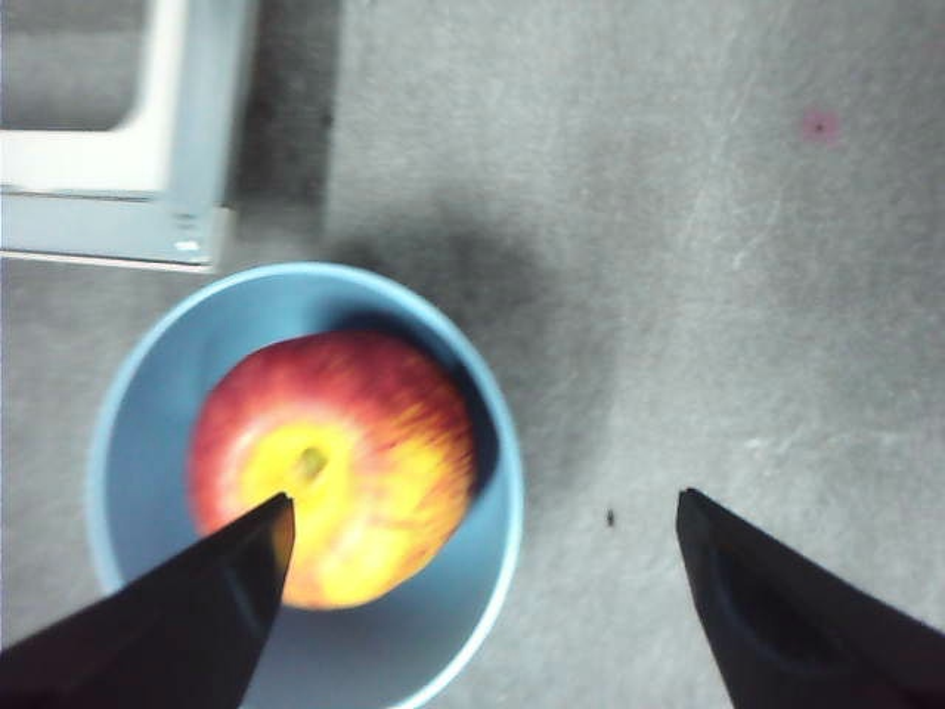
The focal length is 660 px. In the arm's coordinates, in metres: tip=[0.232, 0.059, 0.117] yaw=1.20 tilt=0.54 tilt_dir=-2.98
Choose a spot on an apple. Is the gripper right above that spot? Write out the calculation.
Apple: at (331, 466)
Spot straight below the gripper: (570, 470)
Offset right in the picture ≈ -0.047 m
Offset up in the picture ≈ 0.004 m
Picture right, in the arm's axes = (cos(yaw), sin(yaw)) = (cos(1.20), sin(1.20)) = (0.362, 0.932)
Picture up, in the arm's axes = (-sin(yaw), cos(yaw)) = (-0.932, 0.362)
Move = offset right · picture right + offset up · picture up = -0.047 · (0.362, 0.932) + 0.004 · (-0.932, 0.362) = (-0.021, -0.042) m
Goal = tip + move = (0.232, 0.059) + (-0.021, -0.042) = (0.211, 0.017) m
Length of the move = √((-0.021)² + (-0.042)²) = 0.047 m
Lined up (within 0.02 m)? 0.047 ≥ 0.02, so no
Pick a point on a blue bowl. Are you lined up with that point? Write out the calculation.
Blue bowl: at (142, 445)
Spot straight below the gripper: (570, 470)
Offset right in the picture ≈ -0.114 m
Offset up in the picture ≈ 0.007 m
Picture right, in the arm's axes = (cos(yaw), sin(yaw)) = (cos(1.20), sin(1.20)) = (0.362, 0.932)
Picture up, in the arm's axes = (-sin(yaw), cos(yaw)) = (-0.932, 0.362)
Move = offset right · picture right + offset up · picture up = -0.114 · (0.362, 0.932) + 0.007 · (-0.932, 0.362) = (-0.048, -0.104) m
Goal = tip + move = (0.232, 0.059) + (-0.048, -0.104) = (0.184, -0.045) m
Length of the move = √((-0.048)² + (-0.104)²) = 0.115 m
Lined up (within 0.02 m)? 0.115 ≥ 0.02, so no
